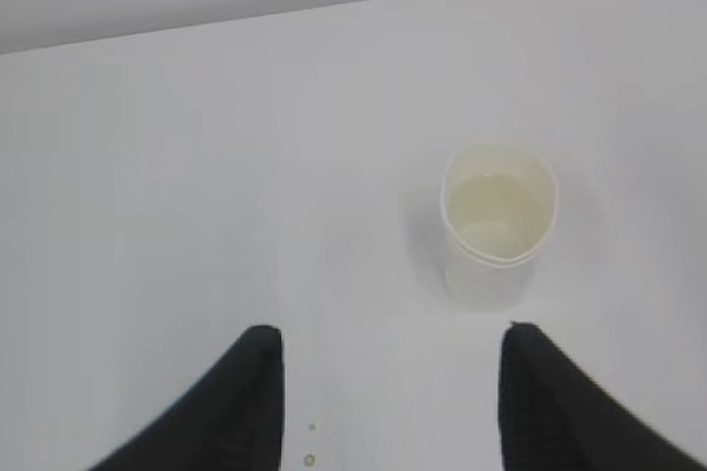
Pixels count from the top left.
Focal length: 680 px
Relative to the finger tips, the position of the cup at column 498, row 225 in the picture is higher.
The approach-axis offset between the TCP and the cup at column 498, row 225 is 29.4 centimeters.
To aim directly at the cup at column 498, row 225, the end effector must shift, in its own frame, down.
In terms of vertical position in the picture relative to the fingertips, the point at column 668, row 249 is further up.
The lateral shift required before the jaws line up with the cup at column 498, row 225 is 7.1 centimeters right.
